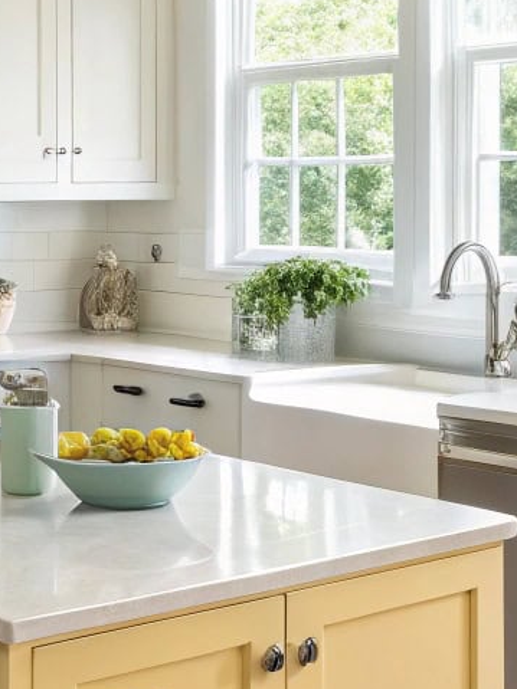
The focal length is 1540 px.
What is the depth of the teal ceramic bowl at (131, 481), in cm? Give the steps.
Edge pixels: (50, 470), (197, 470)
Actual span ~ 21.5 cm
Span in the image = 197 - 50 = 147 px
Depth = focal length * actual span / span in the image = 1540 * 21.5 / 147 = 225.2 cm
